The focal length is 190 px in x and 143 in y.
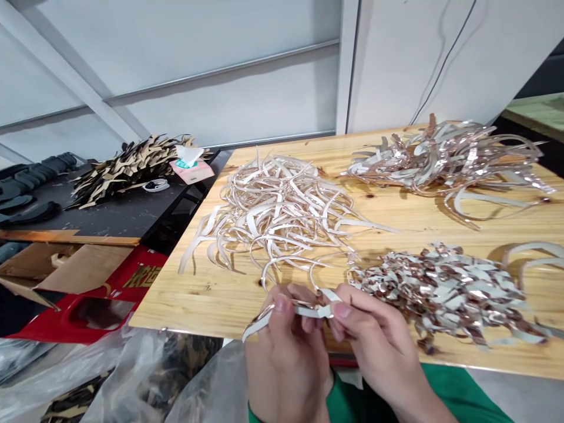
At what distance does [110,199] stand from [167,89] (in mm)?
567

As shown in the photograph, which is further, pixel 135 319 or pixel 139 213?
pixel 139 213

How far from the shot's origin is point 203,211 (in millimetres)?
498

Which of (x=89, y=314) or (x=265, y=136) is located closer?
(x=265, y=136)

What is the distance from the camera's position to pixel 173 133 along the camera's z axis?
709 mm

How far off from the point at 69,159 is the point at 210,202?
3.519 feet

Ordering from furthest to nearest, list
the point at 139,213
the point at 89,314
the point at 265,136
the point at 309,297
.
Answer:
the point at 89,314
the point at 265,136
the point at 139,213
the point at 309,297

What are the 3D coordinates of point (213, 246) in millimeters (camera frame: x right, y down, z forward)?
(-138, 93, 362)

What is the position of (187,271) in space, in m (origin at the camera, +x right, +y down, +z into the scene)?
(-0.186, 0.156, 0.350)

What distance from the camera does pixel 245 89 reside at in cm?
65.9

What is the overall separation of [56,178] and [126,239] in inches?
34.88

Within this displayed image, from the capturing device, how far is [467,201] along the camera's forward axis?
0.382 metres

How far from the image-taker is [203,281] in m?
0.328

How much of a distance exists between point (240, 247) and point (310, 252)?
5.59 inches

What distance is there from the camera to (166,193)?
1.814 ft

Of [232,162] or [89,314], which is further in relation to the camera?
[89,314]

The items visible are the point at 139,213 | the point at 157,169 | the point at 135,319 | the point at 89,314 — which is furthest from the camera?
the point at 89,314

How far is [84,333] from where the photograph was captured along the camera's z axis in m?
0.717

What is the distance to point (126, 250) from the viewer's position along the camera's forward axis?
534mm

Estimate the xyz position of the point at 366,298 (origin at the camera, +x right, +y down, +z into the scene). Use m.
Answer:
(0.076, 0.105, 0.172)

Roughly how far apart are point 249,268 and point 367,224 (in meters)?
0.248

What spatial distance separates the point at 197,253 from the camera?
1.241 feet

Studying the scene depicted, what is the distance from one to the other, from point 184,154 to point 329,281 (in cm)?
58.0
